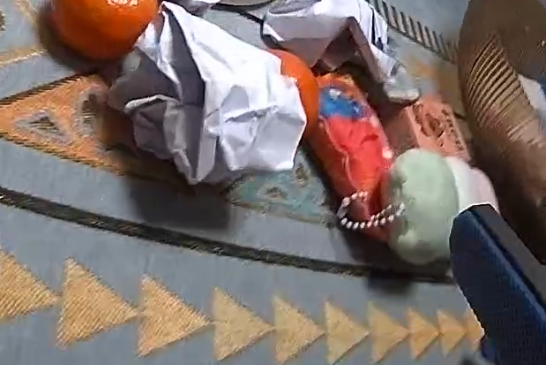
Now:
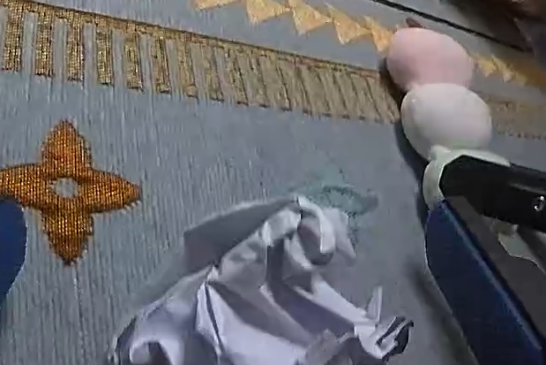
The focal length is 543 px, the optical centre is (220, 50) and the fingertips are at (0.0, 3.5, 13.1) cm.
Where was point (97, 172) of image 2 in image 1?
out of view
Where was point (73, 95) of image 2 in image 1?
out of view
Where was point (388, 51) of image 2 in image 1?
[424, 355]
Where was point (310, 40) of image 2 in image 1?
out of view
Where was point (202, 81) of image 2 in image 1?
out of view
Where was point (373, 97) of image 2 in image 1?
out of view
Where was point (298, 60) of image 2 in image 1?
out of view
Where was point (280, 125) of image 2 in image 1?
out of view
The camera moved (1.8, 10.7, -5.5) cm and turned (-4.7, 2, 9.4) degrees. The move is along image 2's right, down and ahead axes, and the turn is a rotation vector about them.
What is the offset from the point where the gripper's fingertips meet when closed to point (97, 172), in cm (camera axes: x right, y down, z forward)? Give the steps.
Match in image 1: out of view, so can't triangulate
Depth by eye: about 15.4 cm
Right of the camera: about -3.6 cm
Down from the camera: about 3.6 cm
Offset = (right, down, depth) - fingertips = (-3.6, 3.6, 15.4) - (0.0, 3.5, 13.1) = (-3.6, 0.1, 2.3) cm
Between the fingers? no
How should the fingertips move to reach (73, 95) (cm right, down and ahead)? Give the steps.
Match in image 1: out of view, so can't triangulate
Depth by eye: about 16.6 cm
Right of the camera = (x - centre x) * depth / focal length = (73 - 220) * 16.6 / 543 = -4.5 cm
Down from the camera = (y - centre y) * depth / focal length = (95 - 50) * 16.6 / 543 = 1.4 cm
Offset = (right, down, depth) - fingertips = (-4.5, 1.4, 16.6) - (0.0, 3.5, 13.1) = (-4.5, -2.1, 3.5) cm
Between the fingers? no
